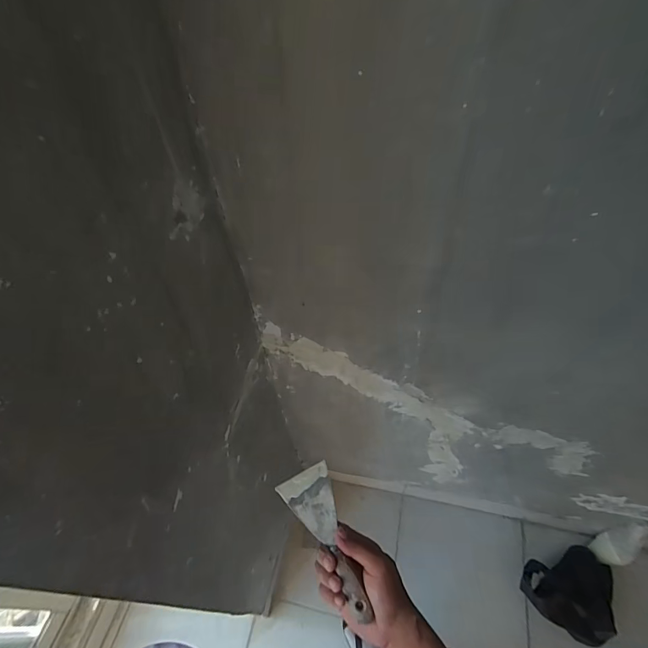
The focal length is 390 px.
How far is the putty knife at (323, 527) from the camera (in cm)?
46.5
